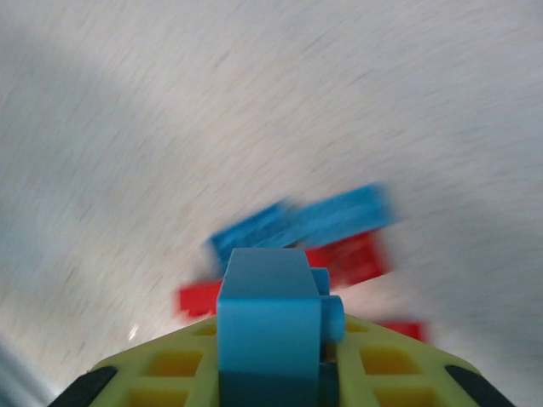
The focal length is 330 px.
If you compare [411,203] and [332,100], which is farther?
[332,100]

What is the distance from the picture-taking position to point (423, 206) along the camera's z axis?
0.253 metres

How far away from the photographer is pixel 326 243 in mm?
233

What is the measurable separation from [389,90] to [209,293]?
0.218 metres

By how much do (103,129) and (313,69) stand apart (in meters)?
0.195

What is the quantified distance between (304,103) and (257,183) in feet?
0.268

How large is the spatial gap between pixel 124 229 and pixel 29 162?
118mm

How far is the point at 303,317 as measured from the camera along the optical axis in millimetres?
62

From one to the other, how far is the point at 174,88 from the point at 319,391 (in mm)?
292

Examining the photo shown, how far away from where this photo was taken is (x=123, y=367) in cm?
6.2

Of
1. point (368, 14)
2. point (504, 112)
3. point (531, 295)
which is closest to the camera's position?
point (531, 295)

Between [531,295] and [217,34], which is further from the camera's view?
[217,34]

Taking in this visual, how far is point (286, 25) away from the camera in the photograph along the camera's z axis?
30.9 centimetres

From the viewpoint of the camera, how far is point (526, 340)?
0.730 ft

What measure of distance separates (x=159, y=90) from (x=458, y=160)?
26.2 centimetres

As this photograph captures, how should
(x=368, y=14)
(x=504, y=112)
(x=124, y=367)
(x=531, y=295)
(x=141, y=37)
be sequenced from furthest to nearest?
(x=141, y=37) → (x=368, y=14) → (x=504, y=112) → (x=531, y=295) → (x=124, y=367)

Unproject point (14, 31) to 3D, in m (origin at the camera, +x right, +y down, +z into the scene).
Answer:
(-0.264, -0.177, 0.343)

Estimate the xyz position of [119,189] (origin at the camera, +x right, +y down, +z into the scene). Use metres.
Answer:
(-0.129, -0.012, 0.284)

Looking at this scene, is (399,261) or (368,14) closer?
(399,261)

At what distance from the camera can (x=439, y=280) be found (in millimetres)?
238

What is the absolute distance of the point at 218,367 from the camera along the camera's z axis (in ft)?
0.209

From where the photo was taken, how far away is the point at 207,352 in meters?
0.069

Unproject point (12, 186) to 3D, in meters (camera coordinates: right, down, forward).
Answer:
(-0.231, -0.015, 0.296)
